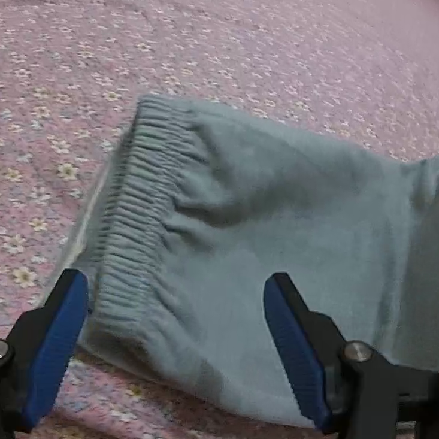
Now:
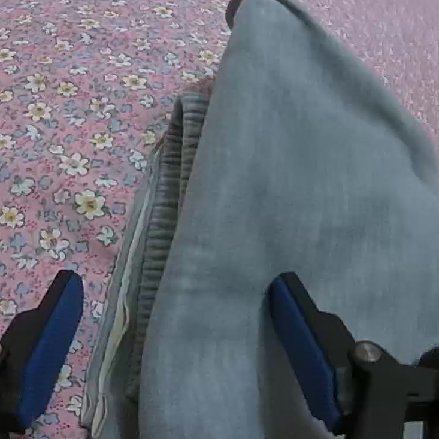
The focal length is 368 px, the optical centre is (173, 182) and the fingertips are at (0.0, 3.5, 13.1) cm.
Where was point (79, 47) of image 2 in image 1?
[76, 71]
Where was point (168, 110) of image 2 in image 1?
[133, 115]
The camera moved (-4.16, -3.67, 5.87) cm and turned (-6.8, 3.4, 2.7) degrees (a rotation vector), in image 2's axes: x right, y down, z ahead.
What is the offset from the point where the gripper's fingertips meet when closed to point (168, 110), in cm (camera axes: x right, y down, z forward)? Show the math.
In image 1: (133, 115)
Lens distortion: small
With the camera's turn undone = (133, 115) rotated by (6.8, -3.4, -2.7) degrees = (105, 70)
Shift in x = 105 - 168 = -63 px
Pixels from centre = 105 - 173 = -68 px
Depth = (focal length * move right - pixels from centre * move ahead) / shift = (368 * (-4.16) - (-68) * 5.87) / (-63) = (-1530.88 - (-399.16)) / (-63) = -1131.72 / (-63) = 18.0 cm
Right of the camera = (x - centre x) * depth / focal length = (168 - 173) * 18.0 / 368 = -0.2 cm
Down from the camera = (y - centre y) * depth / focal length = (110 - 182) * 18.0 / 368 = -3.5 cm
Offset = (right, down, depth) - fingertips = (-0.2, -3.5, 18.0) - (0.0, 3.5, 13.1) = (-0.2, -7.0, 4.9) cm
Between the fingers? no
